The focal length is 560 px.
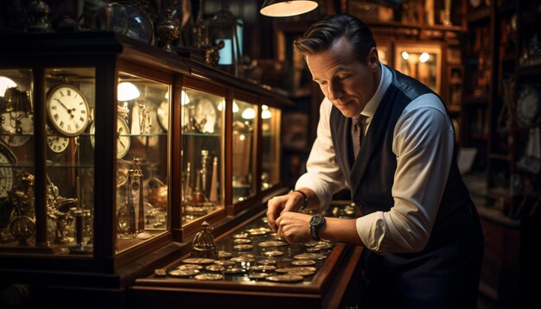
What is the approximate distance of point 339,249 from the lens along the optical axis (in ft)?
8.99

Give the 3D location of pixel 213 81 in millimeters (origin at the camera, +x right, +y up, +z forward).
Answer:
(-317, 409, 3117)

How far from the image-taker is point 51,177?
2.22 m

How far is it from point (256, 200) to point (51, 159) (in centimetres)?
225

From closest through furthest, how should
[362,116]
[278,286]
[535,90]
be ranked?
[278,286] → [362,116] → [535,90]

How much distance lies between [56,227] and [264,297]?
2.97 feet

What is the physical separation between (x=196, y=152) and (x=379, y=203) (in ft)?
4.38

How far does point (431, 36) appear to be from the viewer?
6.50m

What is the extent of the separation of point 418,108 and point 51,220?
1.58m

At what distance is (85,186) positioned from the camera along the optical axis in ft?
7.53

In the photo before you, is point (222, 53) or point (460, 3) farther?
point (460, 3)

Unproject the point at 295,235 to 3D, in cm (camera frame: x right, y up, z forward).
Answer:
(11, -35, 242)

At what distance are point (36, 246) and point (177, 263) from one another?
23.4 inches

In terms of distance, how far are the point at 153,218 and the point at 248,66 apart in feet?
7.00

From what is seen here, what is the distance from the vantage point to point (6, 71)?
215 cm

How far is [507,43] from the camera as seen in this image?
594 cm

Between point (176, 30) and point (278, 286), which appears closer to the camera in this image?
point (278, 286)

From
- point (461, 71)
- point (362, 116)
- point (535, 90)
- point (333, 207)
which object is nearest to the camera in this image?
point (362, 116)

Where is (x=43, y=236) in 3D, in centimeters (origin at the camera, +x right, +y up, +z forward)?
(-87, -32, 215)

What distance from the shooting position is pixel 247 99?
158 inches

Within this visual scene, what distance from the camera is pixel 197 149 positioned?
3.45 metres

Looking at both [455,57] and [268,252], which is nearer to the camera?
[268,252]

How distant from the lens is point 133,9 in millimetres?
2594
